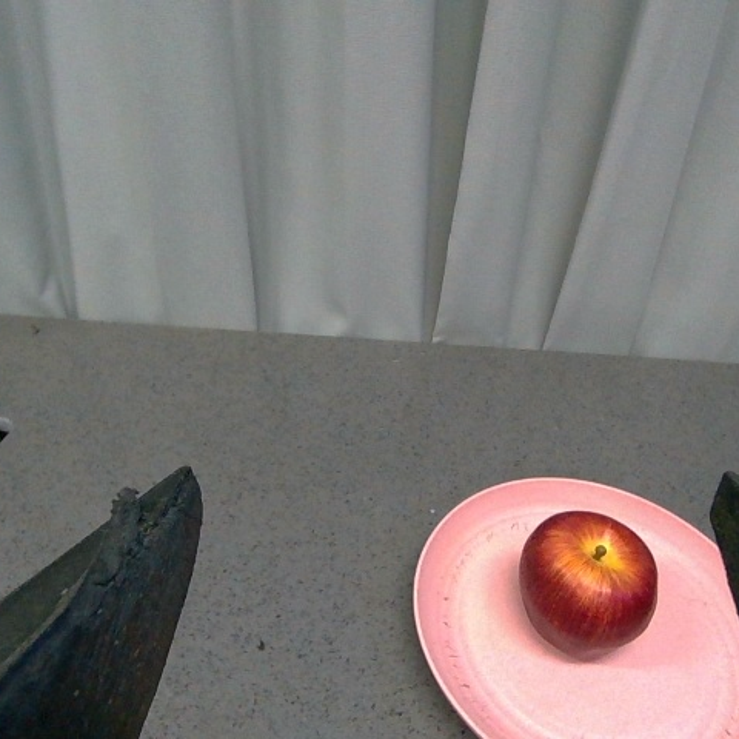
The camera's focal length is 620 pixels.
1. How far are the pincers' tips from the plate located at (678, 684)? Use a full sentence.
The plate located at (678, 684) sits 34.5 cm from the gripper's fingertips.
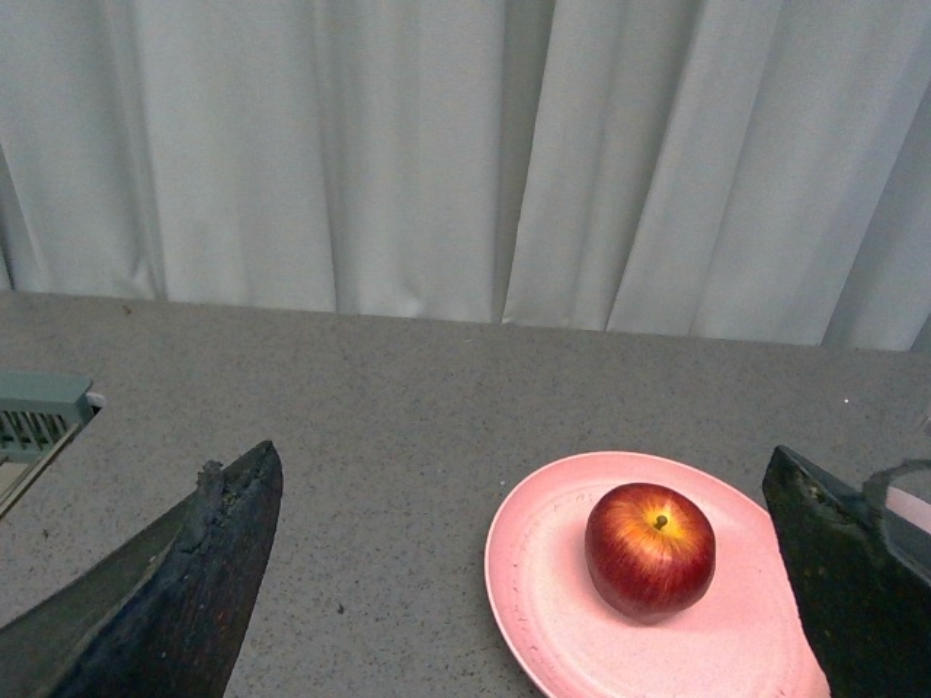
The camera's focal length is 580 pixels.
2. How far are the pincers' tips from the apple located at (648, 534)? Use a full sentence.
The apple located at (648, 534) sits 28.0 cm from the gripper's fingertips.
